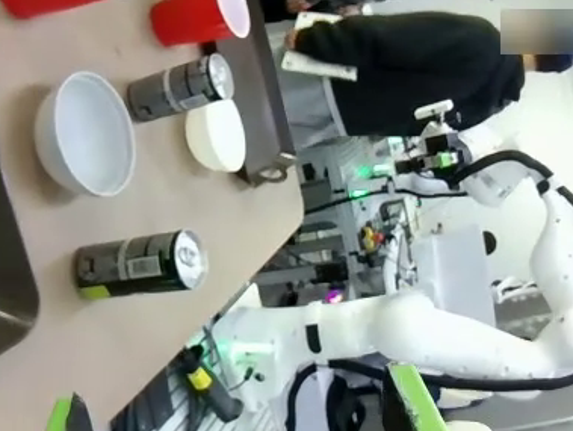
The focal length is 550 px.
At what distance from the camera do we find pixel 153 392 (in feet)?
2.639

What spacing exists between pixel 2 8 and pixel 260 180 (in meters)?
0.544

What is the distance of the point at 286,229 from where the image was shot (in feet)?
3.374

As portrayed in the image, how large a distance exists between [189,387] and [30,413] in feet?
1.826

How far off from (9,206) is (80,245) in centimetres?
11.9

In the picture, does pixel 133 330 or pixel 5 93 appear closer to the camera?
pixel 5 93

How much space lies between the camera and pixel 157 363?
22.81 inches

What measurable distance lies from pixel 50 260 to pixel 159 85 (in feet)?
0.719

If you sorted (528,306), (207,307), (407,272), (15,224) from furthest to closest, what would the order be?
(528,306) > (407,272) > (207,307) > (15,224)

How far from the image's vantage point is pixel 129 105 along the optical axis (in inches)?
22.86

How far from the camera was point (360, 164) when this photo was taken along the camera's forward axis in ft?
9.328

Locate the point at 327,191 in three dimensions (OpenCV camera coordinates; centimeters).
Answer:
(20.7, -11.9, 274.0)

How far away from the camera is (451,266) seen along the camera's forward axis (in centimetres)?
268.3

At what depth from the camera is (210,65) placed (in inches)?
21.14

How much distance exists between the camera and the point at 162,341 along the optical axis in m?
0.589

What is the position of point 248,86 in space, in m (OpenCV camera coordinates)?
(-0.061, -0.216, 0.905)

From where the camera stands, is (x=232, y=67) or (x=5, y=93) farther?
(x=232, y=67)

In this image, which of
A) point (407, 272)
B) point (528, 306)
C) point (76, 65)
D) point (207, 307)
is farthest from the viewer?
point (528, 306)

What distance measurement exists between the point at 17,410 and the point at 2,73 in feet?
0.943

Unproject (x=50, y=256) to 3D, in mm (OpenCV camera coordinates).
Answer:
(-204, 37, 445)

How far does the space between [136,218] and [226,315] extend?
1.801 feet

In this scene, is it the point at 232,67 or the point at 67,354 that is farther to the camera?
the point at 232,67

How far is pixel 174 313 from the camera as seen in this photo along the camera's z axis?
24.29 inches
